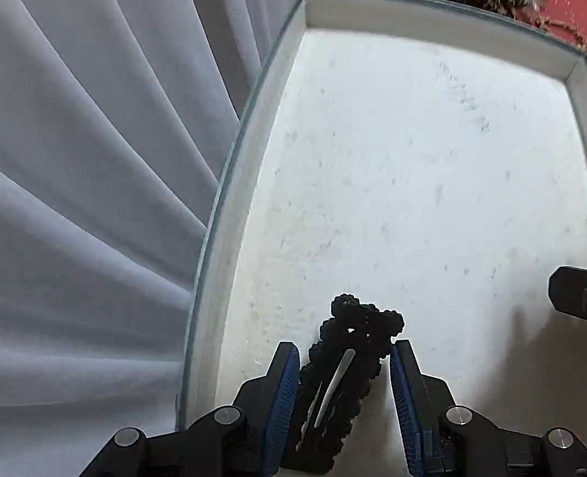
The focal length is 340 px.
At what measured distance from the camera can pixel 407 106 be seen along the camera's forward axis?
0.585 ft

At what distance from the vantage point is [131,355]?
0.392 m

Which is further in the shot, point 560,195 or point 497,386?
point 560,195

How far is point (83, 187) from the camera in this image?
0.875ft

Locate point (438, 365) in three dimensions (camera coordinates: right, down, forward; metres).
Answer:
(0.063, 0.055, 0.133)

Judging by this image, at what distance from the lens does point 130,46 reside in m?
0.254

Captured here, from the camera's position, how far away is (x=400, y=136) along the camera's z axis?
17.2cm

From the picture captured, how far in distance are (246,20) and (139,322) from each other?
502 millimetres

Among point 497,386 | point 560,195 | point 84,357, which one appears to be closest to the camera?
point 497,386

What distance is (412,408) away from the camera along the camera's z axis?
75 mm

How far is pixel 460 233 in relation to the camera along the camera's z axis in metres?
0.150

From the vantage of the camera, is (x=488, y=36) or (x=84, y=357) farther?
(x=84, y=357)

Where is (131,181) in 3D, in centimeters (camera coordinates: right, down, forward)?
(-16.2, -5.8, 30.8)

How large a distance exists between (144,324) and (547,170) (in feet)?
1.468

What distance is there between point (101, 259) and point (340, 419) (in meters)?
0.262

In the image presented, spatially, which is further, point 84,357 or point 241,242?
point 84,357

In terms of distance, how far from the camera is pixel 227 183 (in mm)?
148

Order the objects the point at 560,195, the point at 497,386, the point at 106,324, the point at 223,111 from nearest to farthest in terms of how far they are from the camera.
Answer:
the point at 497,386 → the point at 560,195 → the point at 106,324 → the point at 223,111

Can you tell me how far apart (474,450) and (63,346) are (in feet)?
1.164

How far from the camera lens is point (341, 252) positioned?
6.13 inches

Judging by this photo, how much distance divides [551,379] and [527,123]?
0.152m

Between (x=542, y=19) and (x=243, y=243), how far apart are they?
326 mm

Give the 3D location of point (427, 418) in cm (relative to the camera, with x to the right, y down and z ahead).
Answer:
(3.1, 4.4, 7.0)
